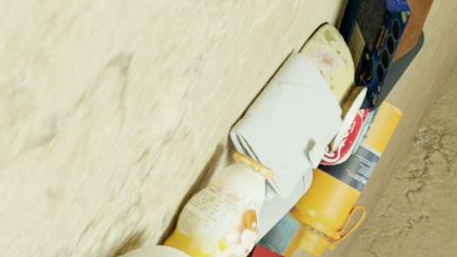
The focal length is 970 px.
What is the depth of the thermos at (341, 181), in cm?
133.2
